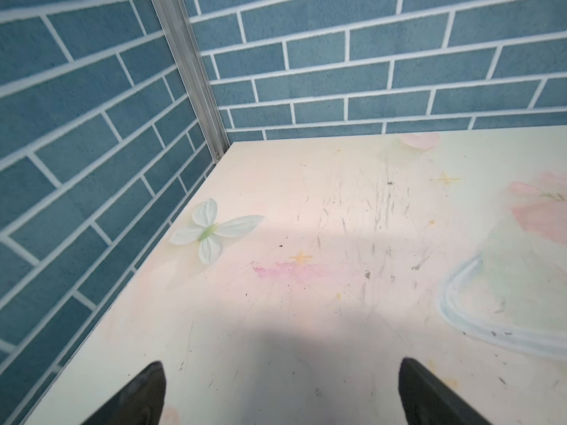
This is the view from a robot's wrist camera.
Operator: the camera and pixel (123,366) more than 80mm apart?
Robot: yes
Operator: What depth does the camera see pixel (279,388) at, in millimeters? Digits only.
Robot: 160
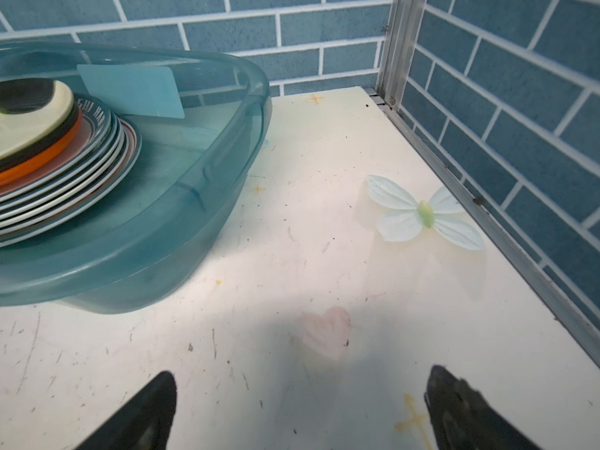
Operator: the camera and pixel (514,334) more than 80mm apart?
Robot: yes
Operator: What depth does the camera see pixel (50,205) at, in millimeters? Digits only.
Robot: 201
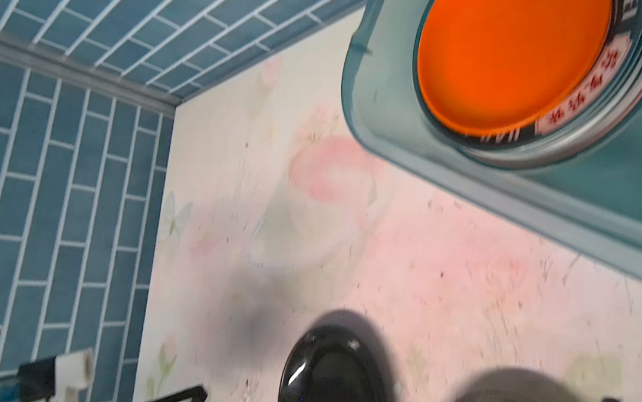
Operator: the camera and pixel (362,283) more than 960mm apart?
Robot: no
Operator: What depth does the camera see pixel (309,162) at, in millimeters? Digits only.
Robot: 517
